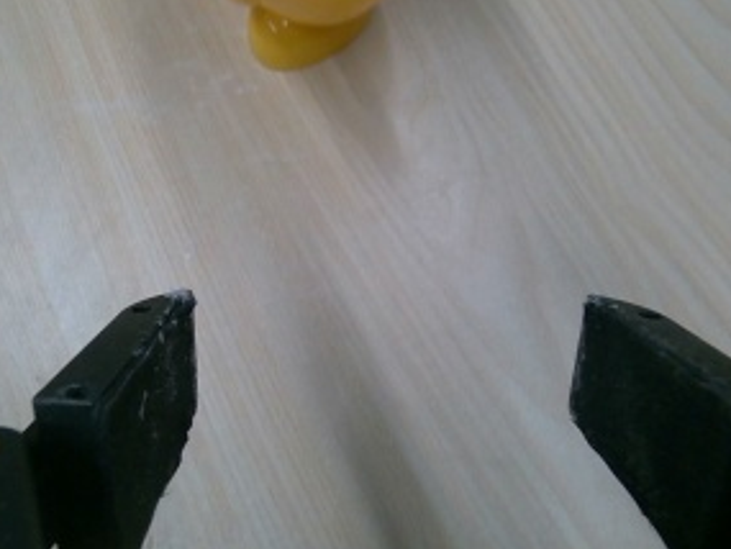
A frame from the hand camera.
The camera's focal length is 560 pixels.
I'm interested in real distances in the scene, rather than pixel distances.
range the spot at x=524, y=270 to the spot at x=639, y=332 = 11 cm
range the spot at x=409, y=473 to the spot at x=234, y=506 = 5 cm
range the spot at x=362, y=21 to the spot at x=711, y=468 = 19 cm
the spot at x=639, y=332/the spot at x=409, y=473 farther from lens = the spot at x=409, y=473
